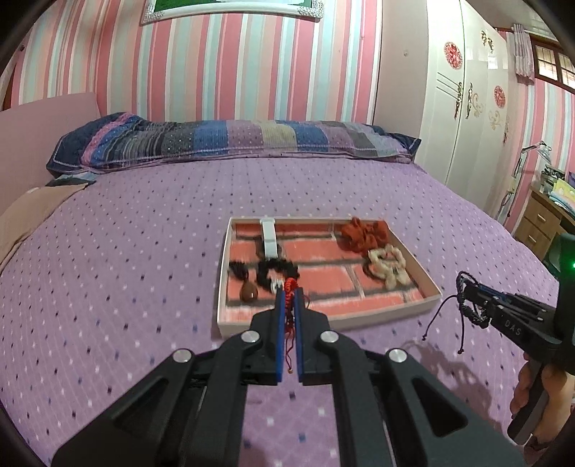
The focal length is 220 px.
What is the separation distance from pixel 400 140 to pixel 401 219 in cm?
100.6

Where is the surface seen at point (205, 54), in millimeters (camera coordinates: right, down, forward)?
(-581, -1289, 1095)

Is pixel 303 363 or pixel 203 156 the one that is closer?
pixel 303 363

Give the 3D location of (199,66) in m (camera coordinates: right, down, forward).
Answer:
(-0.623, -1.201, 1.141)

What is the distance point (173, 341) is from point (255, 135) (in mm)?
950

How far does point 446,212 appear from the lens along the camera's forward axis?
62.2 centimetres

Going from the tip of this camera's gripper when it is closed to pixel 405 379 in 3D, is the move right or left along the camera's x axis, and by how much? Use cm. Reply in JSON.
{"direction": "right", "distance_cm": 3.4}

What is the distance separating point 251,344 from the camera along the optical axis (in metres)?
0.070

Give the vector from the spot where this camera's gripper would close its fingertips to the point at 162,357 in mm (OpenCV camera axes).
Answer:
(-150, 112, 75)

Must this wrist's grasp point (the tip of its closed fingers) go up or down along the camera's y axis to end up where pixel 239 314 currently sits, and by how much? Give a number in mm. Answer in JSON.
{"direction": "down", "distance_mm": 71}

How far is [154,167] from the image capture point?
0.833m

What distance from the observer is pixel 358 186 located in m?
0.731

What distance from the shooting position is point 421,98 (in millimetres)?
1014

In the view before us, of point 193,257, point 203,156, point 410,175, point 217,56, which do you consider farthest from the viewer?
point 217,56

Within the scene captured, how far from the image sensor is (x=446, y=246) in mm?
455

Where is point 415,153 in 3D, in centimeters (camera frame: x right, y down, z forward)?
(82.9, -52.9, 118.7)

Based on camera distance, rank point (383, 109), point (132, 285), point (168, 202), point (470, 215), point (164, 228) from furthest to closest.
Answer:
point (383, 109), point (470, 215), point (168, 202), point (164, 228), point (132, 285)

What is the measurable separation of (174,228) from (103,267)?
0.184 m

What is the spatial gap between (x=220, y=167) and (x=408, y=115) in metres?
1.272

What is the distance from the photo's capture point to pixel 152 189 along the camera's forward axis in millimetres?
627

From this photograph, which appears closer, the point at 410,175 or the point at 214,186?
the point at 214,186

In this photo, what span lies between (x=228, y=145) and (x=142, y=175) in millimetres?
410

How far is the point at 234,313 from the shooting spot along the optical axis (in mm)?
279

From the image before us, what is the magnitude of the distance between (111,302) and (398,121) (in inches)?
69.29

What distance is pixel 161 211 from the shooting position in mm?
504

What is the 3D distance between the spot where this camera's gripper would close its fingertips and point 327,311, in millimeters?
187

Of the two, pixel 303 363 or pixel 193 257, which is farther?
pixel 193 257
